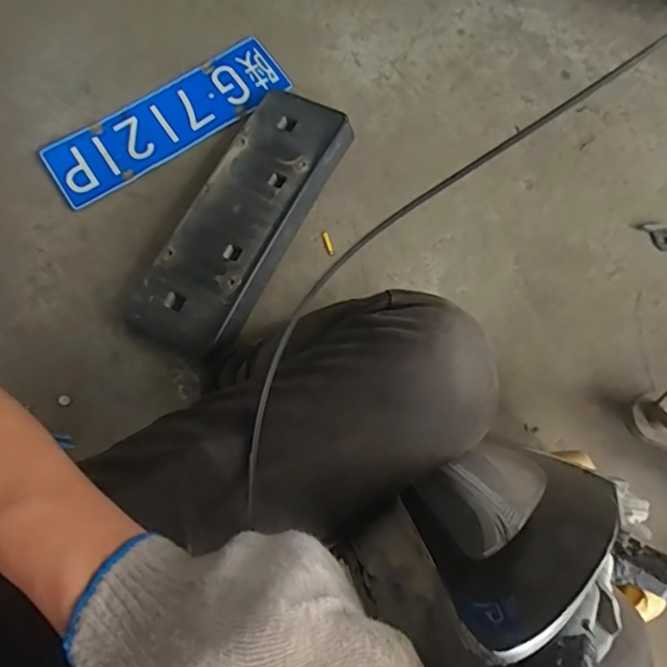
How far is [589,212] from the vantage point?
858mm

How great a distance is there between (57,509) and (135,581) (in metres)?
0.053

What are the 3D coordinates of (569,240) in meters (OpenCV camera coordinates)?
(0.386, -0.152, 0.843)

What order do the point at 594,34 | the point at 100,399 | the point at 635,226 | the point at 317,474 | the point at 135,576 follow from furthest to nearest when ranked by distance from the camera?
the point at 594,34, the point at 635,226, the point at 100,399, the point at 317,474, the point at 135,576

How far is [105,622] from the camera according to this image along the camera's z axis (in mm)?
202

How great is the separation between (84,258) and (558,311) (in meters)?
0.784

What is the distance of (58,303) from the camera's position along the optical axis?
836 millimetres

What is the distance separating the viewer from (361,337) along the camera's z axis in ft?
1.141

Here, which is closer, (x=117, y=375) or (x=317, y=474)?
(x=317, y=474)

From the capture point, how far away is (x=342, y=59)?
950mm

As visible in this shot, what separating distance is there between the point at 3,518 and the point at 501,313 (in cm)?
72.0

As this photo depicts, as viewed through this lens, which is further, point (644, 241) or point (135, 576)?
point (644, 241)

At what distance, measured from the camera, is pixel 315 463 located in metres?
0.311

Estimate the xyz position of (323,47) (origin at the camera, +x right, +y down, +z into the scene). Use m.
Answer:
(-0.019, -0.534, 0.954)

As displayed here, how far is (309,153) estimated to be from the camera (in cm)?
83.8

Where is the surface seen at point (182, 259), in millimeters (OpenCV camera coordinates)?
(-232, -114, 791)

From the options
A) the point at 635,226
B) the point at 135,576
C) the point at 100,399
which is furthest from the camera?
the point at 635,226

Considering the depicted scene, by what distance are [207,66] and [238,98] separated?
0.315ft

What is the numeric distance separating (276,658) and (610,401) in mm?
741

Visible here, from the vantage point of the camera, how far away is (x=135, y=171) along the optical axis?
0.888 metres

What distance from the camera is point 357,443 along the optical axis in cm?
31.4

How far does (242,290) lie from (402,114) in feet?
1.420

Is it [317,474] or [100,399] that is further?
[100,399]
